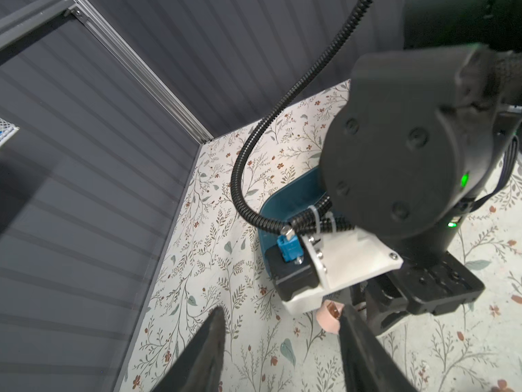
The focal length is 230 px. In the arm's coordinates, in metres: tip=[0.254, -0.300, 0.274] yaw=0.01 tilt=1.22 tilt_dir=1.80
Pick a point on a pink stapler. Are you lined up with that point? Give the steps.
Pink stapler: pixel (329, 319)
Spot straight below the gripper: (393, 364)
Error right in the image ≈ -0.026 m
Error up in the image ≈ 0.026 m
Image right, in the arm's axes = (cos(yaw), sin(yaw)) = (cos(0.01), sin(0.01)) = (1.000, 0.010)
Image up, in the arm's axes = (-sin(yaw), cos(yaw)) = (-0.010, 1.000)
Move = error right × image right + error up × image up = -0.026 × (1.000, 0.010) + 0.026 × (-0.010, 1.000) = (-0.026, 0.026) m
New position = tip + move = (0.254, -0.300) + (-0.026, 0.026) = (0.228, -0.274) m
Distance to move = √((-0.026)² + 0.026²) = 0.037 m
Lined up (within 0.02 m)? 0.037 ≥ 0.02, so no
